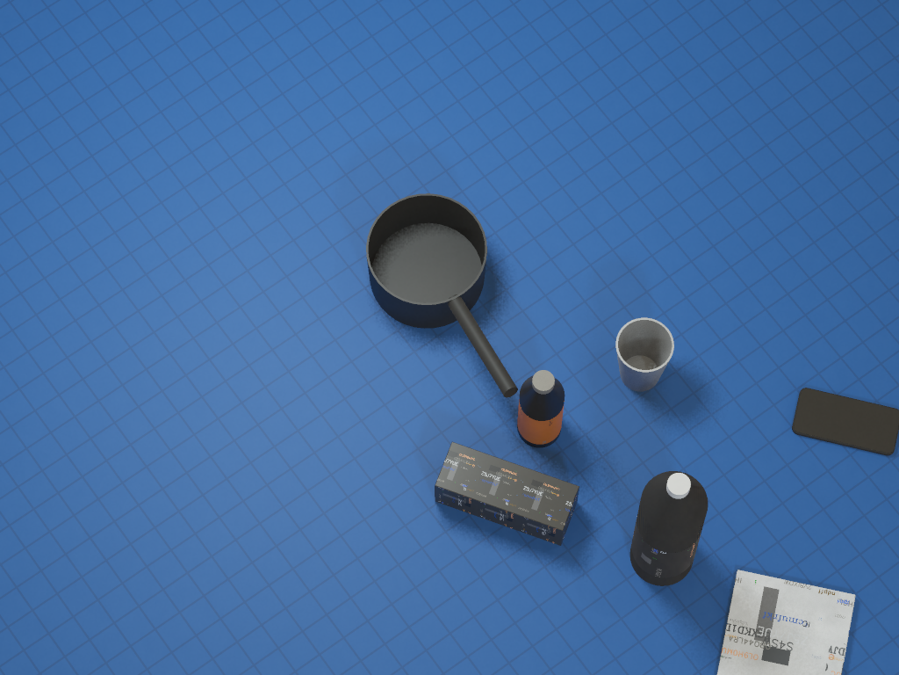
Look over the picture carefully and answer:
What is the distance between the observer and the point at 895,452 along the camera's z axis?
4009 millimetres

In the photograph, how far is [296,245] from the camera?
162.26 inches

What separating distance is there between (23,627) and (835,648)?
1107 millimetres

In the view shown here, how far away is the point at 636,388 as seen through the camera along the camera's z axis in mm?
4029

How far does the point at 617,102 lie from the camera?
420.6 centimetres

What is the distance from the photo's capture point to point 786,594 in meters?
3.92

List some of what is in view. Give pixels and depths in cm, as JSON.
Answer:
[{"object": "pot", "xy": [433, 270], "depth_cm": 410.3}]

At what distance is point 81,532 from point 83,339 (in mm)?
286

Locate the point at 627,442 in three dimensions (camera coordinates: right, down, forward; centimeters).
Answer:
(24.9, 14.7, 401.3)

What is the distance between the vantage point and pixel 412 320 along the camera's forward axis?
405.1cm

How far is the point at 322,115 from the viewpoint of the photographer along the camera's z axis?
13.769 ft

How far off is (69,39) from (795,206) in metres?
1.10

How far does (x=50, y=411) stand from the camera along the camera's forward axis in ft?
13.22

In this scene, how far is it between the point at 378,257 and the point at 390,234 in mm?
37

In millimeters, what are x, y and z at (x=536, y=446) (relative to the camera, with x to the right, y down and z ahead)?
(122, 153, 4007)
